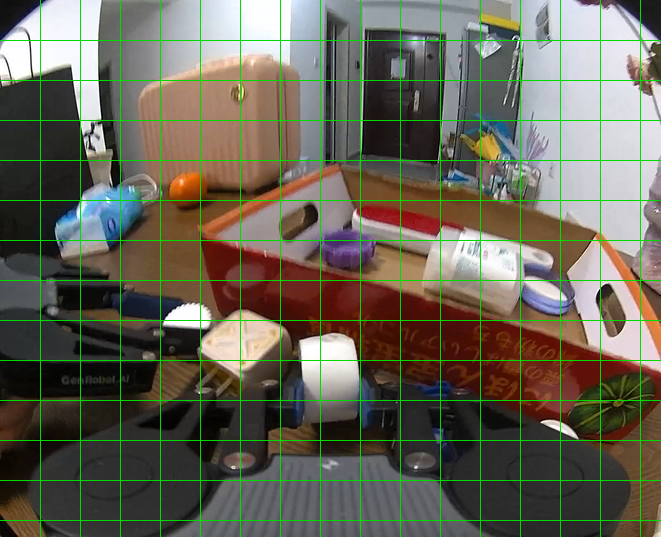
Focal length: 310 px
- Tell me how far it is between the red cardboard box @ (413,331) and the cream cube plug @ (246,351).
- About 8.8 cm
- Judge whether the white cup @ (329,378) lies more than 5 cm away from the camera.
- Yes
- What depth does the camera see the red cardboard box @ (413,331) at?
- About 14.9 cm
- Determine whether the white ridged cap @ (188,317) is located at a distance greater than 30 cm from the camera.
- No
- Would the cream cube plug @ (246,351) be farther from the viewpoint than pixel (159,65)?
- No
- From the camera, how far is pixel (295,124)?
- About 47.8 cm
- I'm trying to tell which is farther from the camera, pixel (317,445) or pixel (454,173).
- Pixel (454,173)
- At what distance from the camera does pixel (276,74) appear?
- About 37.7 cm
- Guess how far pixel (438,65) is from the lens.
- About 317.2 cm
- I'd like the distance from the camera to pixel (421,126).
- About 379.9 cm
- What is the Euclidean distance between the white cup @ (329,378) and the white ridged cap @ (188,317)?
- About 12.0 cm
